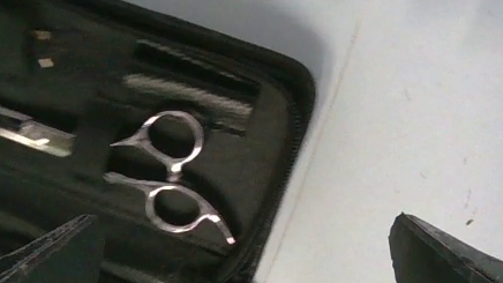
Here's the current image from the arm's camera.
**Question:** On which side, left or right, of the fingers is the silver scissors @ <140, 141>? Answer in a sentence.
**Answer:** I'd say left.

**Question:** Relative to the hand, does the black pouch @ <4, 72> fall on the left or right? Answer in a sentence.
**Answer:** For the black pouch @ <4, 72>, it's left.

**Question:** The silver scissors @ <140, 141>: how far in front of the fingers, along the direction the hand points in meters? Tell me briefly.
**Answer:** Around 0.066 metres forward.

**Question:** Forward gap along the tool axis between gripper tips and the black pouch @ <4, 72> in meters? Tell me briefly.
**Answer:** The black pouch @ <4, 72>: 0.092 metres.

